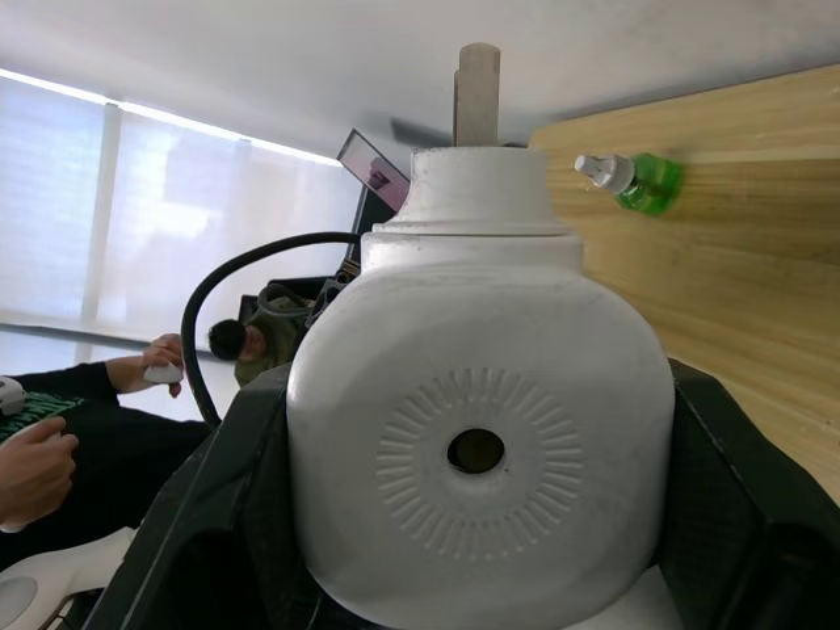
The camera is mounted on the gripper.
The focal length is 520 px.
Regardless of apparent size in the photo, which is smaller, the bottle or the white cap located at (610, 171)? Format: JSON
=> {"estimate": "white cap"}
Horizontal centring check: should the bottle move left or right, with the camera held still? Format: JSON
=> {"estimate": "left"}
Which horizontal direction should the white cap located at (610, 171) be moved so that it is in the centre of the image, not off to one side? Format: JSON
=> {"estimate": "left"}
